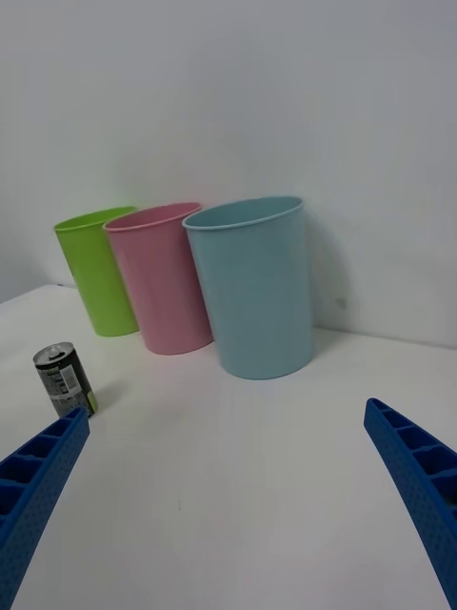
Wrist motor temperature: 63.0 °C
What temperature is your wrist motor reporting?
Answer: My wrist motor is reporting 63.0 °C.
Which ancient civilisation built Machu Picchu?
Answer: The Inca
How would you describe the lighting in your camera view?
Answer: The lighting is soft and even, with only faint shadows on the white surface and wall.
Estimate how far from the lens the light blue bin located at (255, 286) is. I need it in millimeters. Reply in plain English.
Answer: In this image, the depth of the light blue bin located at (255, 286) is roughly 464 mm.
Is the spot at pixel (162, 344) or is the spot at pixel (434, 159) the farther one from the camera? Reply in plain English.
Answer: When the spot at pixel (162, 344) and the spot at pixel (434, 159) are compared by camera distance, the farther is the spot at pixel (162, 344).
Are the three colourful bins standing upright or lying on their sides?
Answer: Standing upright
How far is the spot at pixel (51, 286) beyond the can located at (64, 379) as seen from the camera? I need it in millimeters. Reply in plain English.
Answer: From the viewpoint, the spot at pixel (51, 286) is farther than the can located at (64, 379) by approximately 672 mm.
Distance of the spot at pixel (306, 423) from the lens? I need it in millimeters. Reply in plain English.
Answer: Relative to the camera, the spot at pixel (306, 423) sits at a depth of 434 mm.
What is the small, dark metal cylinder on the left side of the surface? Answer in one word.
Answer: Can
